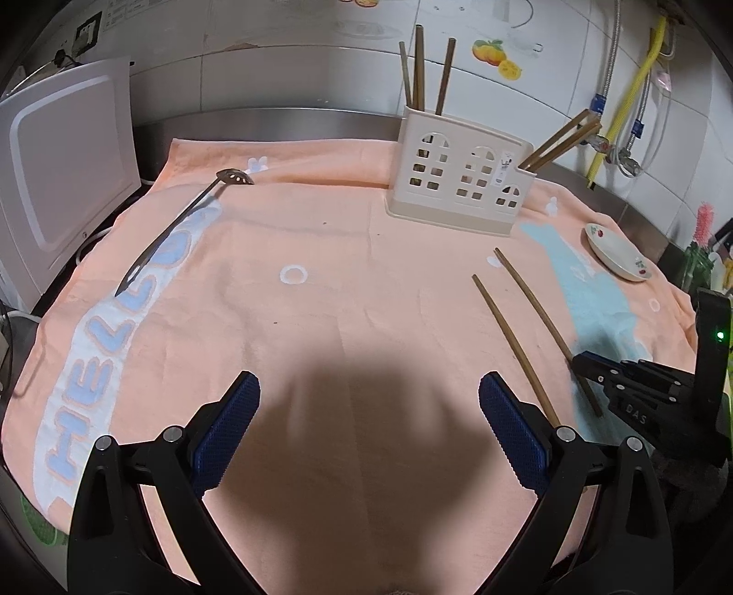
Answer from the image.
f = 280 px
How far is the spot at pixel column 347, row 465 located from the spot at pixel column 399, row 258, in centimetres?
approx. 20.7 centimetres
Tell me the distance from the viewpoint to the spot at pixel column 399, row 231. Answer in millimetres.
approx. 330 millimetres
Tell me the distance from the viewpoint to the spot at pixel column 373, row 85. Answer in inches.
approx. 13.7 inches
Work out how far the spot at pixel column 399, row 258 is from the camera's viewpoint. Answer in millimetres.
approx. 290 millimetres
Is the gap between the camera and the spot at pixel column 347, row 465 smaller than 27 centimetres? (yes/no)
yes
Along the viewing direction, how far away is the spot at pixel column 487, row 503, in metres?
approx. 0.128 metres
